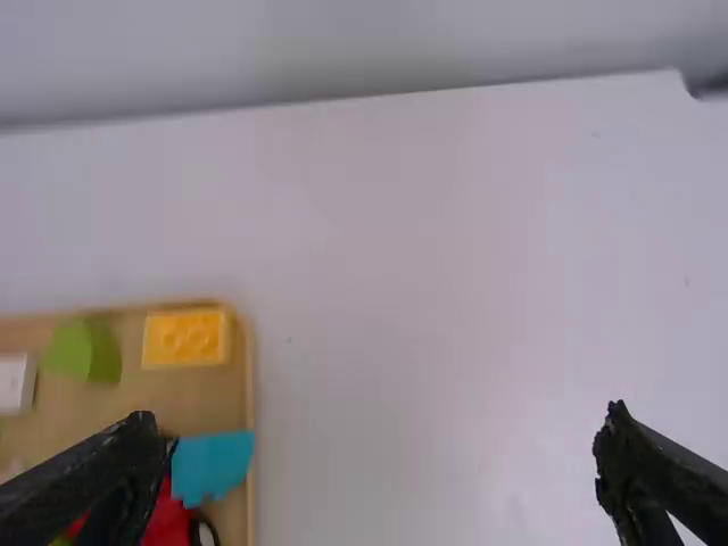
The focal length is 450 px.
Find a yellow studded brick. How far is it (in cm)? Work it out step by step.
Location: (185, 336)
Edges: (142, 339), (232, 334)
Apparent size = sqrt((232 - 142)^2 + (339 - 334)^2) = 90 px
Real size: about 5.4 cm
Distance = focal length * real size / apparent size = 450 * 5.4 / 90 = 27.0 cm
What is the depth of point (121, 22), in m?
0.295
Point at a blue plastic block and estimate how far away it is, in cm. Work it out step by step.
Location: (212, 464)
Edges: (210, 435), (218, 499)
Apparent size = sqrt((218 - 210)^2 + (499 - 435)^2) = 64 px
Real size: about 3.4 cm
Distance = focal length * real size / apparent size = 450 * 3.4 / 64 = 23.9 cm
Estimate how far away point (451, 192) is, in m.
0.316
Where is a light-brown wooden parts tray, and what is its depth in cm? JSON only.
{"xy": [247, 393], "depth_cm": 27.3}
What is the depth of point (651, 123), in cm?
32.8
